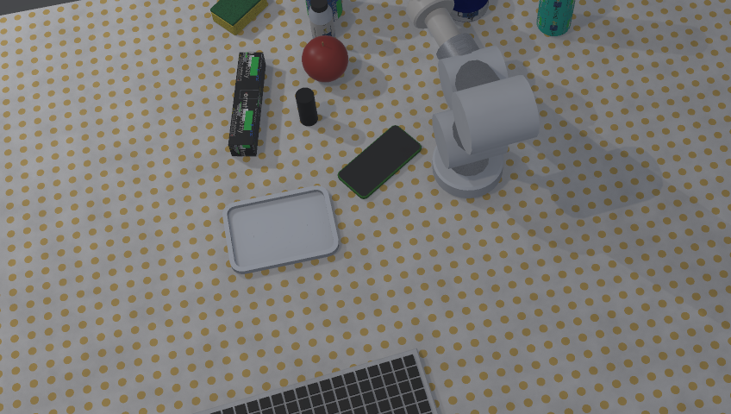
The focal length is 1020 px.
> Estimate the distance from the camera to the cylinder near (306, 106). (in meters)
1.74
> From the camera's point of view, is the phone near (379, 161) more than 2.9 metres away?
No
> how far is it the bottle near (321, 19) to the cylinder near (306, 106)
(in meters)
0.18
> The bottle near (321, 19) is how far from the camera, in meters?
1.82
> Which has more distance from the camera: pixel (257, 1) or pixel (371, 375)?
pixel (257, 1)
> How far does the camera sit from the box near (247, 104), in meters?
1.78
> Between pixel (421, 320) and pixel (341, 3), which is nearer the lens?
pixel (421, 320)
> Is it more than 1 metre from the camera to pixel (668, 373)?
Yes
